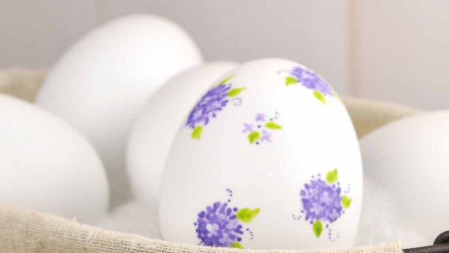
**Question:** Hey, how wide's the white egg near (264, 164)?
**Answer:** 4.7 centimeters

